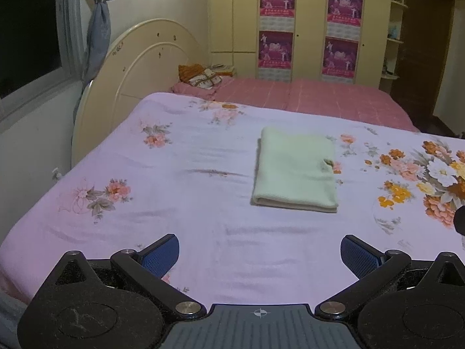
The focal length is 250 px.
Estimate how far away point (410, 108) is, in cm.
309.1
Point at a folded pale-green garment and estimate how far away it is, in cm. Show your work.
Pixel: (296, 171)
Endpoints: (256, 165), (333, 173)
Size in pixels = √((333 - 256)² + (173 - 165)²) = 77 px
Physical size ≈ 19.0 cm
Depth = focal length × physical size / size in pixels = 250 × 19.0 / 77 = 61.7 cm
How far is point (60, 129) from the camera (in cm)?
85.7
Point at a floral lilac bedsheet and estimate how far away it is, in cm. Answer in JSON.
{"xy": [181, 200], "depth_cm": 50.1}
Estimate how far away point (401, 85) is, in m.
2.920
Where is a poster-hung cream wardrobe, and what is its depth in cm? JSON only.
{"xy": [313, 15], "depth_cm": 222.2}
